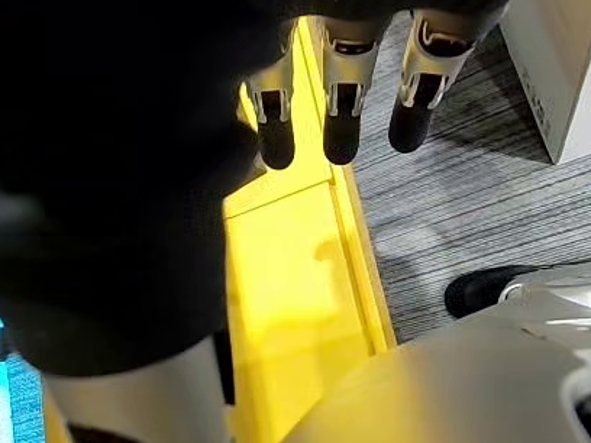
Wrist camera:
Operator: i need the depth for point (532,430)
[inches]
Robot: Somewhere near 3.1 inches.
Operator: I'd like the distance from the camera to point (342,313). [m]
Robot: About 0.383 metres from the camera.
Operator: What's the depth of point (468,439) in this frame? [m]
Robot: Approximately 0.078 metres.
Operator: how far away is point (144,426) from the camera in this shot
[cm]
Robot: Roughly 6.3 centimetres from the viewpoint.
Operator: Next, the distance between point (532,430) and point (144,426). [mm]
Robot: ~69 millimetres
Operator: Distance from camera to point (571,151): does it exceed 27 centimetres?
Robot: yep
